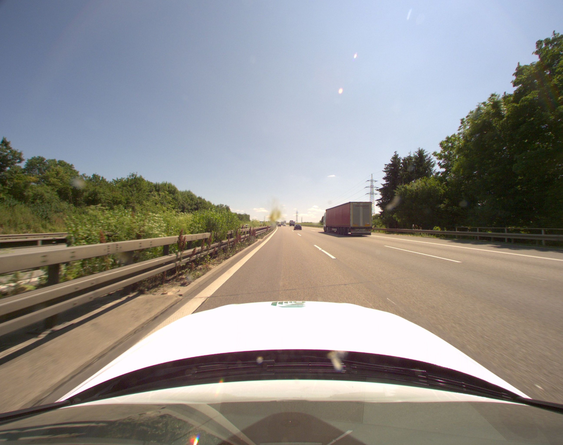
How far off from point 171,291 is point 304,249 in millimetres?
8844

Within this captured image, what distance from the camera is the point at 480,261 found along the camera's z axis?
8.22 metres

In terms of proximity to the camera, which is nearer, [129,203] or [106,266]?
[106,266]

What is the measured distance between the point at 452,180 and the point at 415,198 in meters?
4.21

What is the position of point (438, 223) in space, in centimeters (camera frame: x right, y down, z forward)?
(1825, 21, 2506)

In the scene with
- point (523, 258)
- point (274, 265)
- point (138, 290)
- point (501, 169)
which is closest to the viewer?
point (138, 290)

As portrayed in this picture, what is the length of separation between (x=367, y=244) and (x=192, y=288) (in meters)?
13.5

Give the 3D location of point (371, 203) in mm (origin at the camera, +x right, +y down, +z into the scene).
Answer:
(9596, -1992, 23361)

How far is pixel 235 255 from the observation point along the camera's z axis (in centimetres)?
952

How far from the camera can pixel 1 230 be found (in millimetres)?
18829

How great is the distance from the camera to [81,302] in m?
2.77

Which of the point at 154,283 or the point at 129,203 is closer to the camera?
the point at 154,283

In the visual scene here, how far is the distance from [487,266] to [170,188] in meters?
61.8

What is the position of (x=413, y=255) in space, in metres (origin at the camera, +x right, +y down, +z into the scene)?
(6.03, 1.59, 9.94)

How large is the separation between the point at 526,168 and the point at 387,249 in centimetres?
1208

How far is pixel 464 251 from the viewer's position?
11.0m

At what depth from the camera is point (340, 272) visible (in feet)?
21.7

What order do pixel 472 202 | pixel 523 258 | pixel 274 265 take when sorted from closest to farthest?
pixel 274 265
pixel 523 258
pixel 472 202

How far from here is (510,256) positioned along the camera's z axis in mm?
9508

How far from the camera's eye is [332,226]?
3322 cm

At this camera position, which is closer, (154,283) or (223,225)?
(154,283)

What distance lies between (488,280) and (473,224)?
1896 cm

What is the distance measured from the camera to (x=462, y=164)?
866 inches
